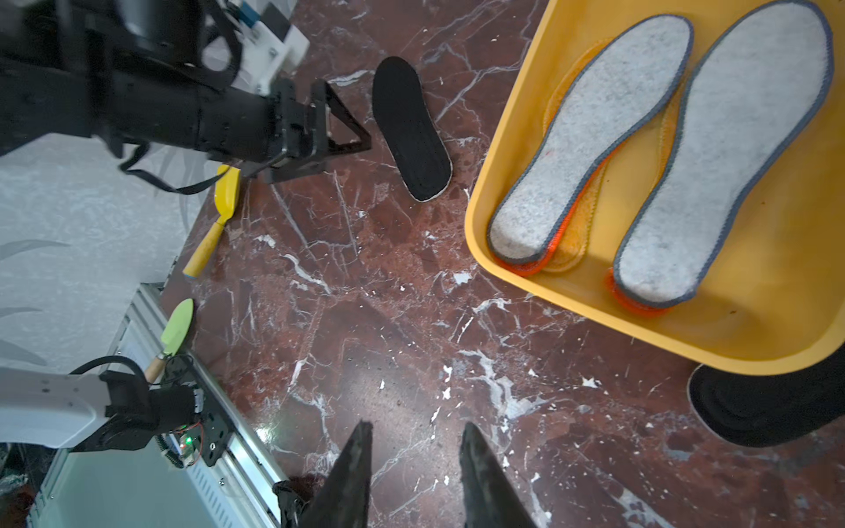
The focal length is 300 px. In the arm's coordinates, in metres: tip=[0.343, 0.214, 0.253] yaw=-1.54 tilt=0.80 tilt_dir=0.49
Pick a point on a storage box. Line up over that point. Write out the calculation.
Storage box: pixel (507, 151)
Where the gripper would land: (511, 371)
Offset right in the picture ≈ 0.018 m
Offset up in the picture ≈ 0.201 m
Picture right, in the arm's axes = (cos(yaw), sin(yaw)) = (cos(-1.54), sin(-1.54)) = (0.031, -1.000)
Picture up, in the arm's axes = (-sin(yaw), cos(yaw)) = (1.000, 0.031)
Move = offset right × picture right + offset up × picture up = 0.018 × (0.031, -1.000) + 0.201 × (1.000, 0.031) = (0.202, -0.012) m
Goal = tip + move = (0.343, 0.214) + (0.202, -0.012) = (0.545, 0.202) m
Length of the move = √(0.202² + (-0.012)²) = 0.202 m
Lined up already (within 0.02 m)? 0.202 ≥ 0.02, so no
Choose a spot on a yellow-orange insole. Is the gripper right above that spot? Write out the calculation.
Yellow-orange insole: pixel (576, 234)
Where the gripper would land: (511, 371)
Offset right in the picture ≈ 0.073 m
Offset up in the picture ≈ 0.124 m
Picture right, in the arm's axes = (cos(yaw), sin(yaw)) = (cos(-1.54), sin(-1.54)) = (0.031, -1.000)
Picture up, in the arm's axes = (-sin(yaw), cos(yaw)) = (1.000, 0.031)
Move = offset right × picture right + offset up × picture up = 0.073 × (0.031, -1.000) + 0.124 × (1.000, 0.031) = (0.126, -0.069) m
Goal = tip + move = (0.343, 0.214) + (0.126, -0.069) = (0.469, 0.145) m
Length of the move = √(0.126² + (-0.069)²) = 0.144 m
Lined up (within 0.02 m)? 0.144 ≥ 0.02, so no
